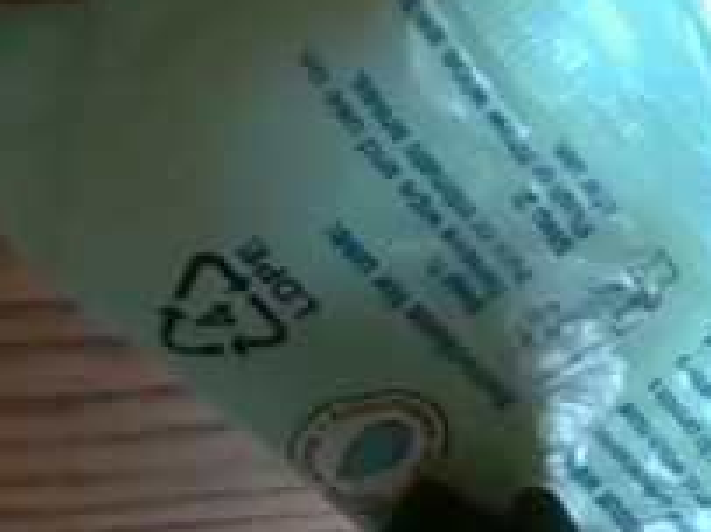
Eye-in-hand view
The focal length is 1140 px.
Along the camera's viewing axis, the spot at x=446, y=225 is 7.8 centimeters out.
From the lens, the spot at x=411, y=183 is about 7.6 centimeters away.
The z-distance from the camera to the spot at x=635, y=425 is 8.9 centimeters.
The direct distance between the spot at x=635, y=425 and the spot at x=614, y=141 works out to 2.5 centimeters.
